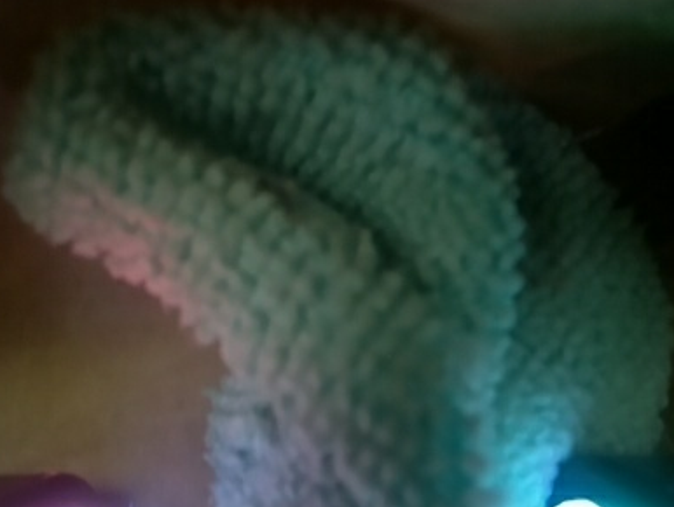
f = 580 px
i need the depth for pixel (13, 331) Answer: The depth is 2.4 in.
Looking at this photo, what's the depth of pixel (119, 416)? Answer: Roughly 2.5 in from the viewpoint.
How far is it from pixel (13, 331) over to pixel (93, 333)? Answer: approx 0.3 in
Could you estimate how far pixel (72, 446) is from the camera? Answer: Approximately 2.5 in.
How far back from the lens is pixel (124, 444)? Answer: It's 2.5 in away.
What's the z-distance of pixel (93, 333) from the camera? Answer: Pixel (93, 333) sits about 2.5 in away.
